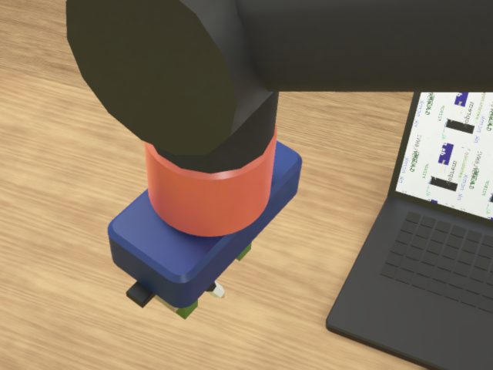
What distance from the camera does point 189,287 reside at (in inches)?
15.48

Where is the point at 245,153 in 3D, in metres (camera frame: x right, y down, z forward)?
(-0.001, -0.015, 0.356)

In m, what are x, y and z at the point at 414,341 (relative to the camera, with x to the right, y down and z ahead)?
(0.181, 0.167, 0.784)

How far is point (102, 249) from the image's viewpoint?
907 millimetres

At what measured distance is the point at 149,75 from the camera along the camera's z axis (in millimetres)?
300

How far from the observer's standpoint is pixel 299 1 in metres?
0.260

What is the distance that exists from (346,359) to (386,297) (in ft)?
0.292

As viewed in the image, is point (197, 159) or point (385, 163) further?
point (385, 163)

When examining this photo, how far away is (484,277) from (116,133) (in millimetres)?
546

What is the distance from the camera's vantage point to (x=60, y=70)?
2540 mm

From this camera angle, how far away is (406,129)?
0.912m

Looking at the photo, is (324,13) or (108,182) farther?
(108,182)

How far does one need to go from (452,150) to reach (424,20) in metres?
0.687

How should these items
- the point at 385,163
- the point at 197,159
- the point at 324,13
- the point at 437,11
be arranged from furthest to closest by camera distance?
1. the point at 385,163
2. the point at 197,159
3. the point at 324,13
4. the point at 437,11

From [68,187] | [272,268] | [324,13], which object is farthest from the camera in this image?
[68,187]

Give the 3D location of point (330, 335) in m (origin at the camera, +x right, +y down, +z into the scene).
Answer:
(0.092, 0.166, 0.806)

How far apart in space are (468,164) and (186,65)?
0.674m

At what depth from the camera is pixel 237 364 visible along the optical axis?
2.570 ft

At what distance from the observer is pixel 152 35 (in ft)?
0.929

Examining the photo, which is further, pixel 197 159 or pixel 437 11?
pixel 197 159

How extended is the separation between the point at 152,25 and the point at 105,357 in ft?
1.918

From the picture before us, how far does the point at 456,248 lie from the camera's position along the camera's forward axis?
0.874 meters

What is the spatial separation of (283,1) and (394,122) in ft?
6.797
